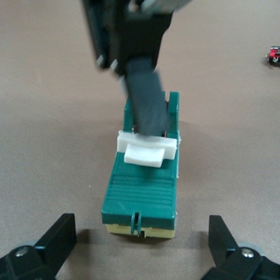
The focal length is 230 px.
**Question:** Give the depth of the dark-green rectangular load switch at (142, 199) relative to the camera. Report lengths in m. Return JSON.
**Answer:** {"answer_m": 0.137}

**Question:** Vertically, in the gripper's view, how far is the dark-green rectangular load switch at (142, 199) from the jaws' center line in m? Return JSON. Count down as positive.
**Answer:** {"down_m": -0.030}

